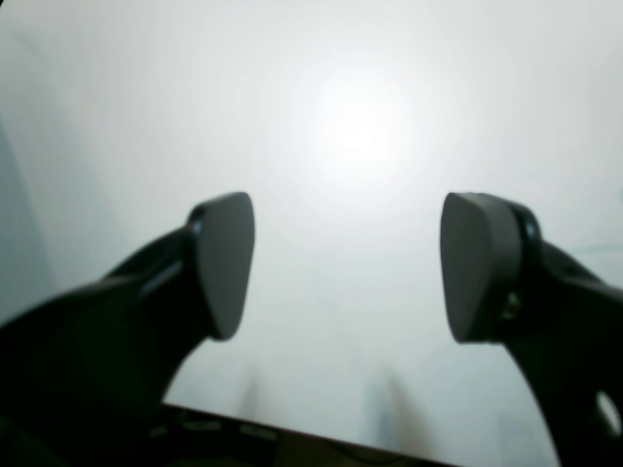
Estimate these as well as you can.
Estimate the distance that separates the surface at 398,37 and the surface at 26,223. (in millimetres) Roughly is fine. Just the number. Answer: 291
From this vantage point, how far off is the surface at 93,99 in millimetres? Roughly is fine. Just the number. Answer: 277
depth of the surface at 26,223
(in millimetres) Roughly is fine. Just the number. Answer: 263
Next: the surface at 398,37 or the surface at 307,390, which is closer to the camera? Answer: surface at 307,390
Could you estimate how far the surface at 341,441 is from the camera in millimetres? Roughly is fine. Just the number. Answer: 201
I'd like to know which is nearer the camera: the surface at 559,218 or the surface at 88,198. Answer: surface at 559,218
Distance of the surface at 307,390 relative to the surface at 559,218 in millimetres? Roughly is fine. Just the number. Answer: 189
